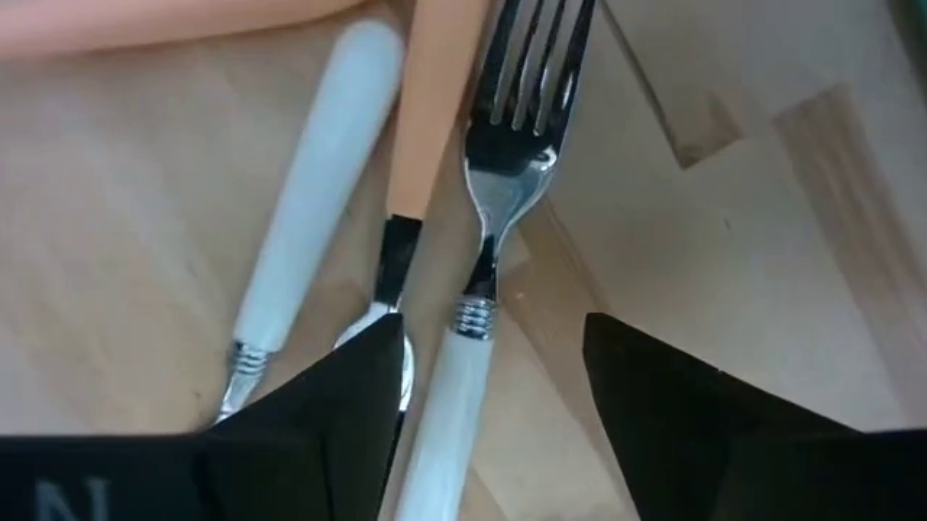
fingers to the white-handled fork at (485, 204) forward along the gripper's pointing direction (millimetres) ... 21
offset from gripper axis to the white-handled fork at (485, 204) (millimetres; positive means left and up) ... (4, 26)
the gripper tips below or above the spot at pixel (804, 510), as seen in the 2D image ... above
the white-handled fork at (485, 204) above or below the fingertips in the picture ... above
